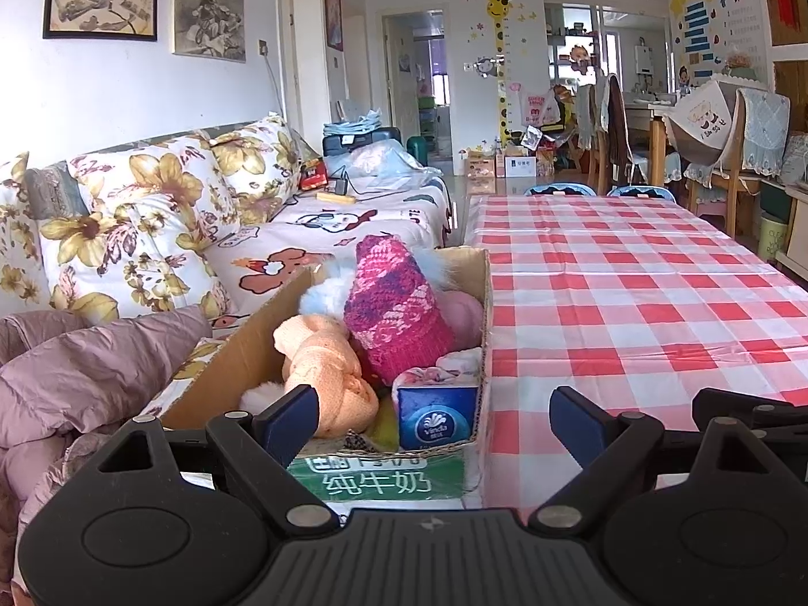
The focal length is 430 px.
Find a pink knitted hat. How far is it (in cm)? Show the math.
Position in the image: (394, 316)
Opposite edges: (351, 330), (428, 284)
Apparent size = sqrt((428 - 351)^2 + (330 - 284)^2) = 90 px
Actual size ≈ 6.9 cm
Depth = focal length * actual size / apparent size = 430 * 6.9 / 90 = 33.0 cm
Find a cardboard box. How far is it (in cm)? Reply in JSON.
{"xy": [448, 475], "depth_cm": 18.8}
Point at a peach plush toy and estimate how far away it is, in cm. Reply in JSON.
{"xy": [321, 360], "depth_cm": 27.9}
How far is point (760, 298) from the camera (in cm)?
49.8
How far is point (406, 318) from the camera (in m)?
0.314
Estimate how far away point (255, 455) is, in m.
0.077
